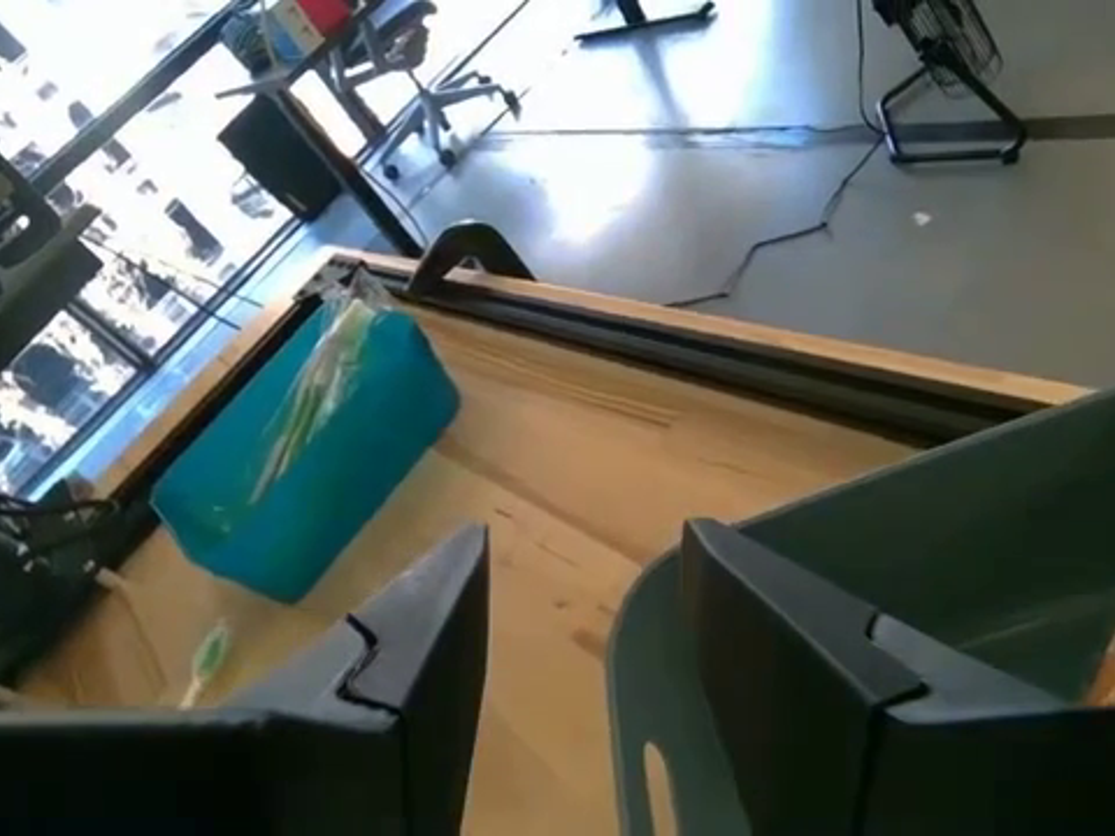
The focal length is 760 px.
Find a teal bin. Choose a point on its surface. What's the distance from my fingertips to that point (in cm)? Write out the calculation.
Where the fingertips would meet: pixel (599, 544), depth ≈ 10.9 cm
Teal bin: pixel (265, 544), depth ≈ 41.7 cm
Forward = object depth - fingertip depth = 41.7 - 10.9 = 30.8 cm
Right of the fingertips ≈ -15.5 cm
Down from the fingertips ≈ 5.3 cm
Distance = √(forward² + right² + down²) = √(30.8² + (-15.5)² + 5.3²) = 34.9 cm
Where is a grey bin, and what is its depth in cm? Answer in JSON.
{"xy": [988, 537], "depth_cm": 21.7}
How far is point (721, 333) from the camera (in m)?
0.373
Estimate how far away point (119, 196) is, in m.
3.057
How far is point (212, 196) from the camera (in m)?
3.229
